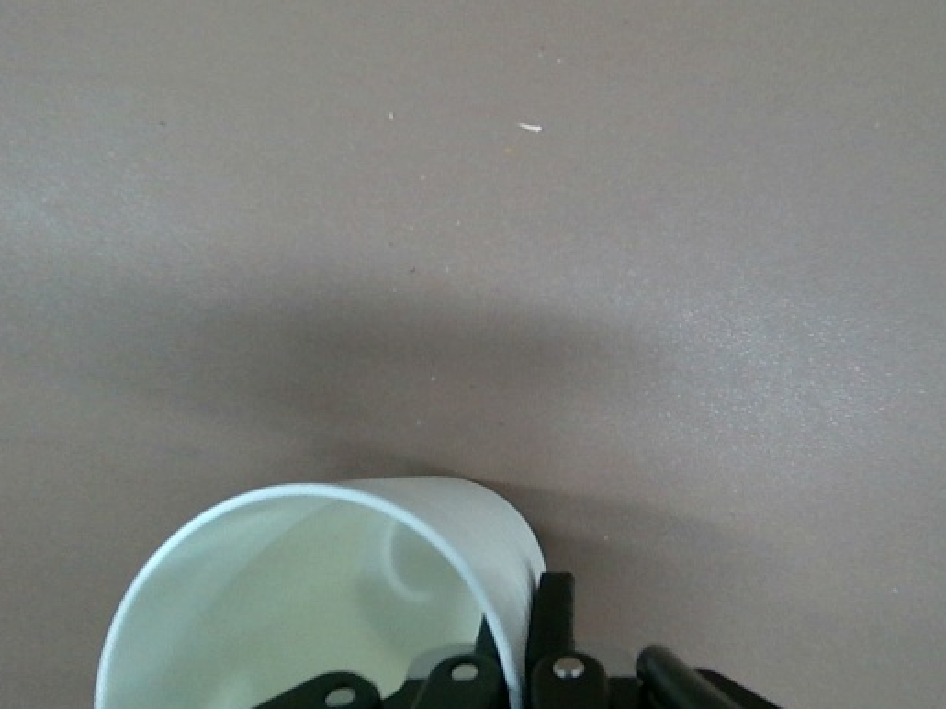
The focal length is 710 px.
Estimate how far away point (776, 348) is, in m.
0.20
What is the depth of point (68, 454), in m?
0.20
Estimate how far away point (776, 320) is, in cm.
19.5
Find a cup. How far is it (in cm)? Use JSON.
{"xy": [289, 585], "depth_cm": 16.5}
